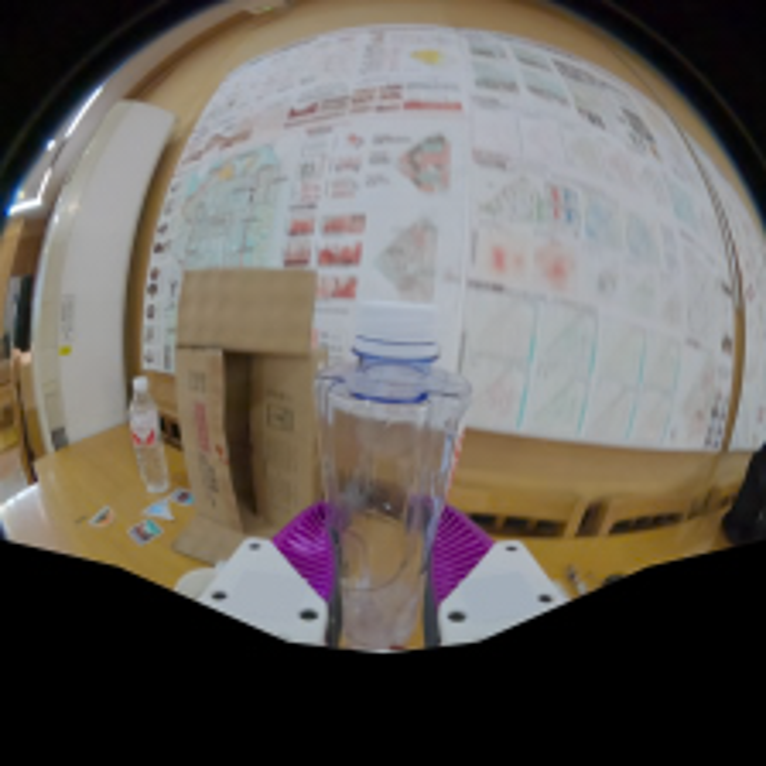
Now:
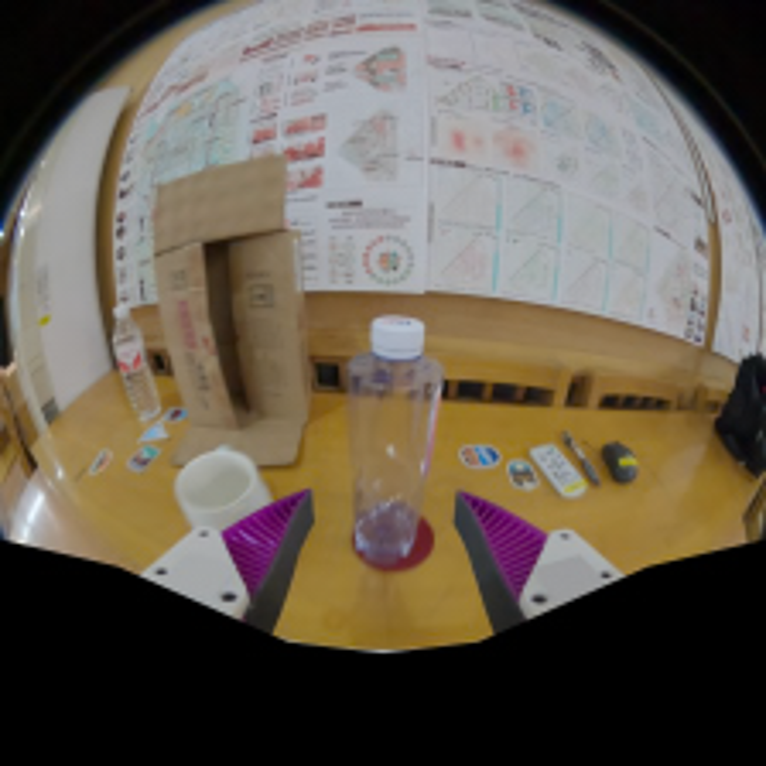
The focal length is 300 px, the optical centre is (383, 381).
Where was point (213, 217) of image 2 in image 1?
[237, 324]
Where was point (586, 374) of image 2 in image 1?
[601, 502]
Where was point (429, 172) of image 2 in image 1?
[465, 296]
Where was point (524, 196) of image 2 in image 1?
[560, 324]
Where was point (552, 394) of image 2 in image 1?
[563, 526]
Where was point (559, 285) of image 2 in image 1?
[585, 419]
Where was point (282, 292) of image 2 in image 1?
[300, 418]
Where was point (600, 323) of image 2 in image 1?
[621, 452]
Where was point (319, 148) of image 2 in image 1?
[356, 255]
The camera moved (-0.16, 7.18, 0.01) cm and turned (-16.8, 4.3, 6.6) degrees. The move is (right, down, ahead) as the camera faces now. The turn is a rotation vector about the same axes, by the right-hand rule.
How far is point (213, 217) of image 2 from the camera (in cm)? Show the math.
Same point in image 1: (237, 324)
Lens distortion: too large to triangulate
Estimated depth ≈ 30.2 cm
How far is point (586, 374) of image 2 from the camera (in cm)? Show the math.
Same point in image 1: (601, 502)
Lens distortion: too large to triangulate
Estimated depth ≈ 53.2 cm
